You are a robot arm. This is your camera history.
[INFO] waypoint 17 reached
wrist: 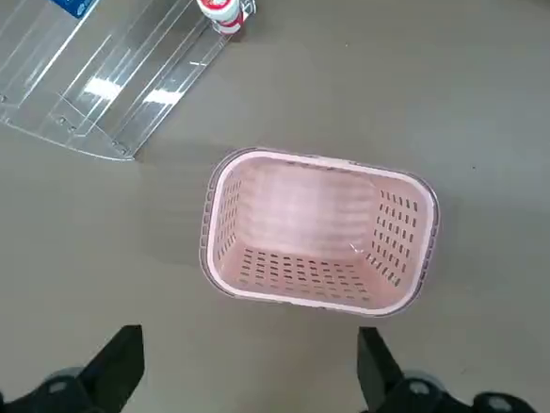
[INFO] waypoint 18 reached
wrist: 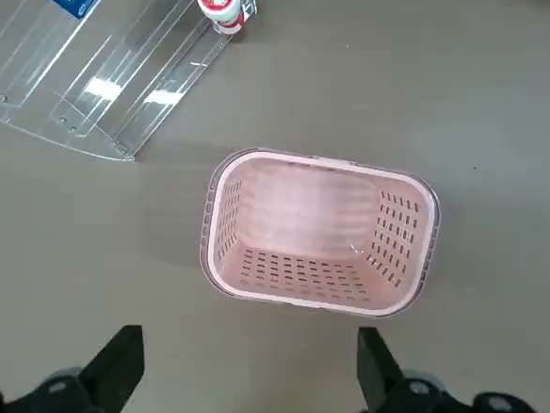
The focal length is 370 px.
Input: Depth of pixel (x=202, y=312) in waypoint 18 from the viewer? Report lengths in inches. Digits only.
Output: 26.4
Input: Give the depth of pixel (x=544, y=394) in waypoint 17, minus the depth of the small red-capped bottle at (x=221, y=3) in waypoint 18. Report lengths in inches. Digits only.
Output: 9.7
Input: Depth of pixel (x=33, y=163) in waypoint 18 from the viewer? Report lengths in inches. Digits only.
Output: 24.3
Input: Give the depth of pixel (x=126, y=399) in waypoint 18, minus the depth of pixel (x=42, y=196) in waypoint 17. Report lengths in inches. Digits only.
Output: -19.8
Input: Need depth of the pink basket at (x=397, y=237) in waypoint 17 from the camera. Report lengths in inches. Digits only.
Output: 21.6
